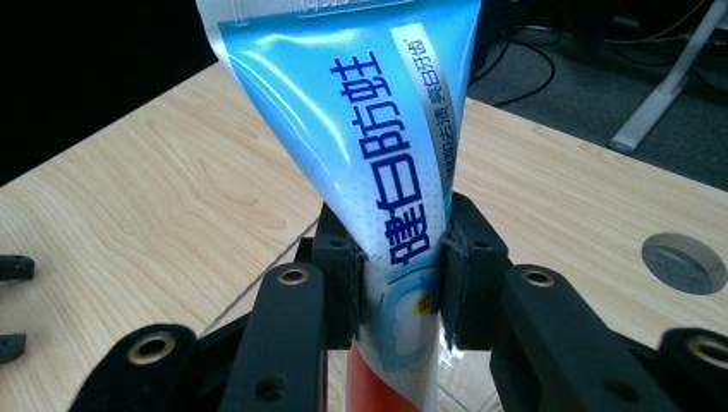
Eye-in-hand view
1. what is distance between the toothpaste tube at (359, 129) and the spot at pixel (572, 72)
About 163.5cm, straight-line.
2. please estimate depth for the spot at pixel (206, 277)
It's 29.5cm away.
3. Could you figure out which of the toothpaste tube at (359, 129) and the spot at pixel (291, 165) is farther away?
My answer is the spot at pixel (291, 165).
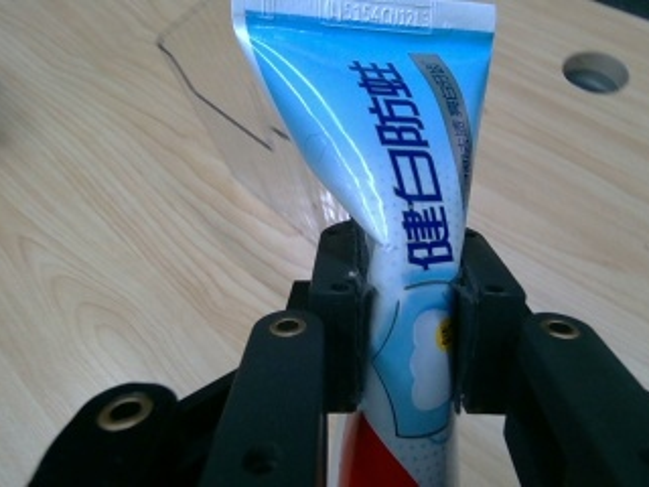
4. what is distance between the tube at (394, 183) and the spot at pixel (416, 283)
About 1.9cm, straight-line.
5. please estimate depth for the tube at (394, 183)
It's 8.2cm away.
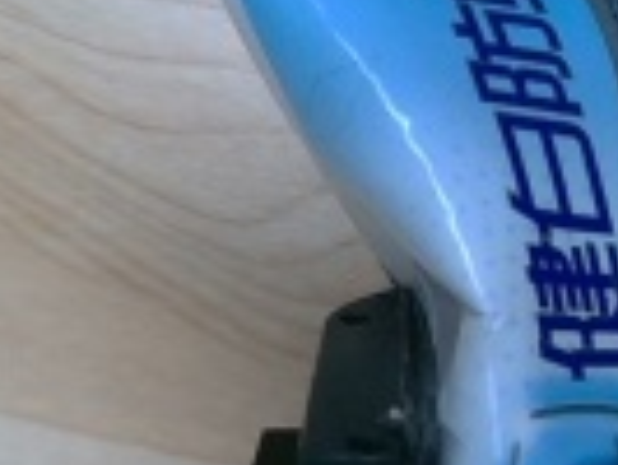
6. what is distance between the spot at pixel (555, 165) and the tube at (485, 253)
About 1.0cm, straight-line.
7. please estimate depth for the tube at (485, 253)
It's 8.0cm away.
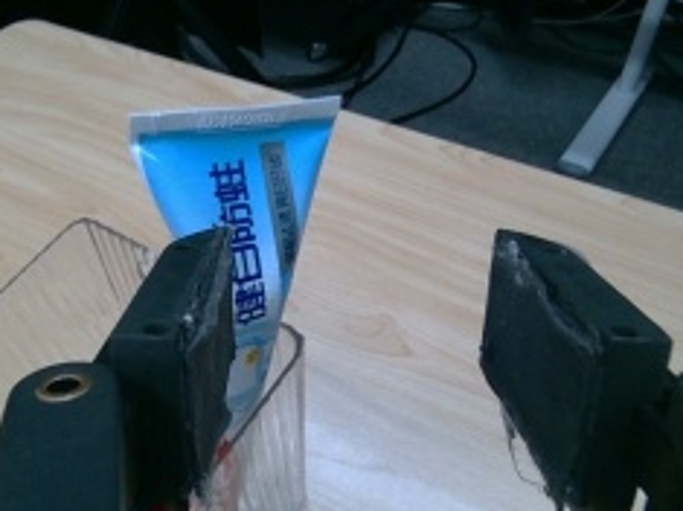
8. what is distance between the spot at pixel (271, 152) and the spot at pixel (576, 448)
About 11.1cm, straight-line.
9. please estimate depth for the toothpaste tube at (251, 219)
It's 16.5cm away.
